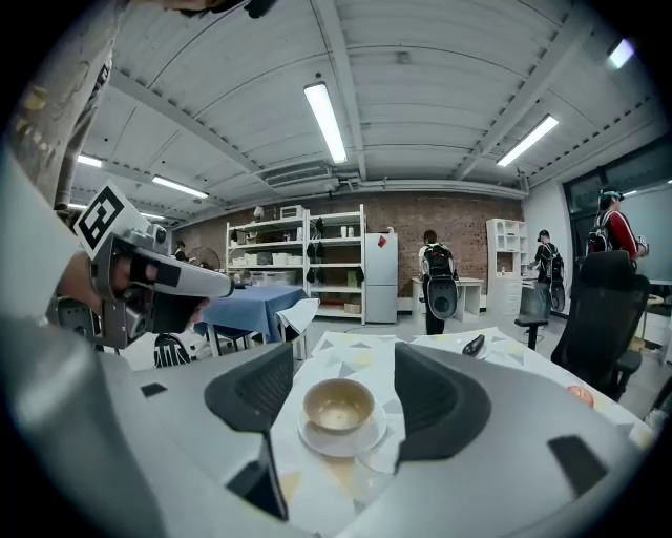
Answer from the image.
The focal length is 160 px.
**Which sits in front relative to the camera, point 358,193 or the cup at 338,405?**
The cup at 338,405 is the nearer one.

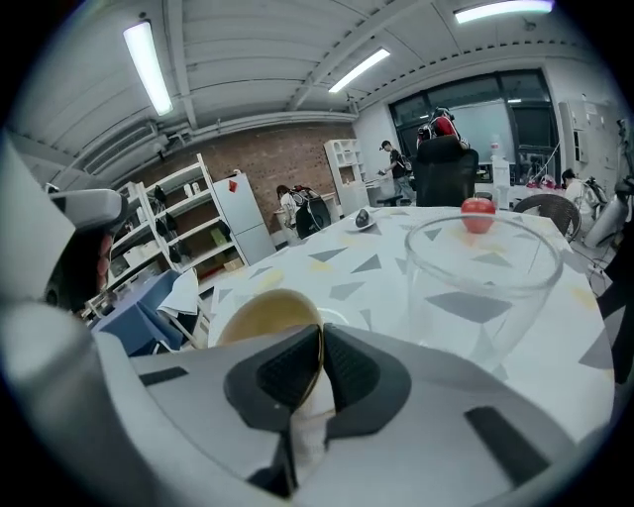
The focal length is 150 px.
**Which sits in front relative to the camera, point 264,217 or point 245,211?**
Point 245,211 is the nearer one.

